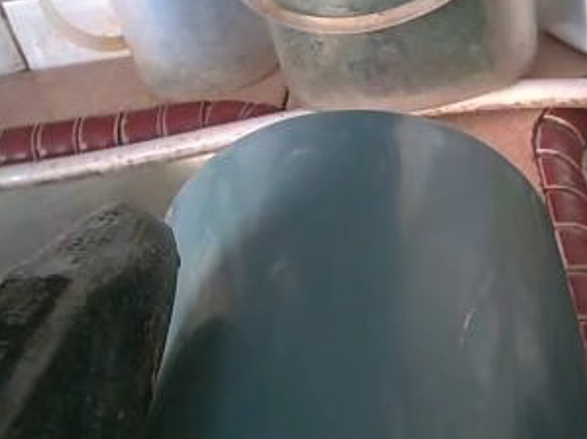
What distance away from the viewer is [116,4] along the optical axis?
33.9 cm

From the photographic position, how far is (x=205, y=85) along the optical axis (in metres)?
0.343

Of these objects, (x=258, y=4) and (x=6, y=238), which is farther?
(x=6, y=238)

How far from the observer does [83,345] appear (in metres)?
0.074

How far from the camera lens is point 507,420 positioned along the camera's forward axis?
0.082 metres

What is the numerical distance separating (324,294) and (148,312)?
0.021 meters

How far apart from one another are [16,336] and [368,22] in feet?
0.690

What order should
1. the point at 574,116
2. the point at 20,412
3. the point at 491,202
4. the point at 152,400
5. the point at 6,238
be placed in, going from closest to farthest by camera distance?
the point at 20,412, the point at 152,400, the point at 491,202, the point at 574,116, the point at 6,238

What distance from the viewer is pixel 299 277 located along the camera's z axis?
0.328ft

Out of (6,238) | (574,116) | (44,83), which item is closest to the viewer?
(574,116)

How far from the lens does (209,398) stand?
3.54 inches

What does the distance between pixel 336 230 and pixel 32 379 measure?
4.9 cm

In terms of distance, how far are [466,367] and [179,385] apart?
0.108 ft

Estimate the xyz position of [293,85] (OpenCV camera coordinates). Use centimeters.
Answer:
(0.1, -5.1, 30.2)

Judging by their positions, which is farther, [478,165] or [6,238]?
[6,238]

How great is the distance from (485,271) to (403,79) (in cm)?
18.2

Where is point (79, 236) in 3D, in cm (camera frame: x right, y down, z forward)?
(-2.2, 0.2, 8.8)

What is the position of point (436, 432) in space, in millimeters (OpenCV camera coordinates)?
(15, 22, 80)

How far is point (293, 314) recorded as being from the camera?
0.095 meters

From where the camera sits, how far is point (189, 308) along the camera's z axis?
10.5cm

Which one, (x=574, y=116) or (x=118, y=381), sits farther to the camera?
(x=574, y=116)

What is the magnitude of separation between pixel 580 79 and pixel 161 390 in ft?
0.732

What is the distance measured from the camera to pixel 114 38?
398 millimetres
